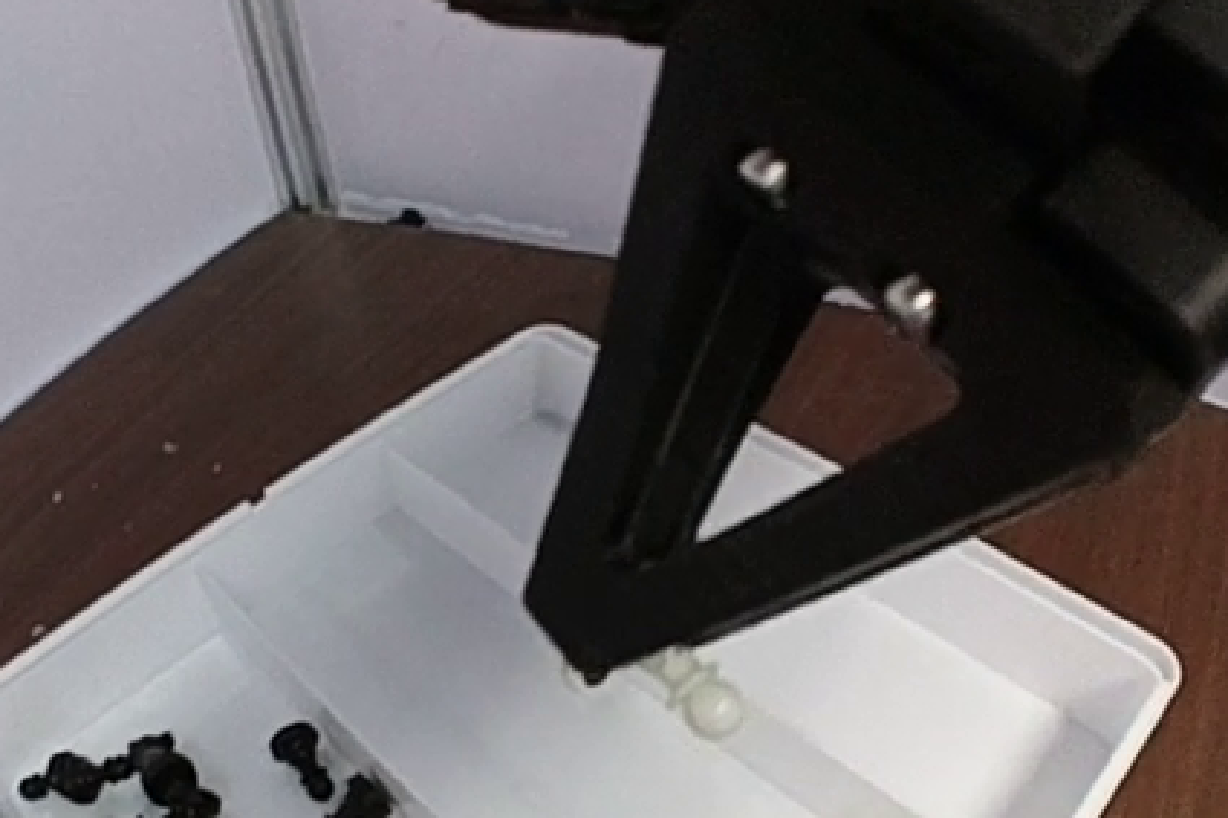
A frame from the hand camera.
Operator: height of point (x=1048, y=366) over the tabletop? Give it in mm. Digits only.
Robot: 196
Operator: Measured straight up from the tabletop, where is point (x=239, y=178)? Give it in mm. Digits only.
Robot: 24
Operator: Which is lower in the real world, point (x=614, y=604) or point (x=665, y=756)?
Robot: point (x=665, y=756)
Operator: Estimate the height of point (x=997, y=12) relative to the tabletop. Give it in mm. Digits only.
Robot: 228
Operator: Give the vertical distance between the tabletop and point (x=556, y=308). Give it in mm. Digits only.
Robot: 0
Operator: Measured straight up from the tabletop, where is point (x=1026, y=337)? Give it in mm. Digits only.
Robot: 198
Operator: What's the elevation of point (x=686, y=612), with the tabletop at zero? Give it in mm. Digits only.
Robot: 159
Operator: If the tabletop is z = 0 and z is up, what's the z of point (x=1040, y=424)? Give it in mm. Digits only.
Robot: 192
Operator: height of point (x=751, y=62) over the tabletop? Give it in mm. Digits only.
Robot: 214
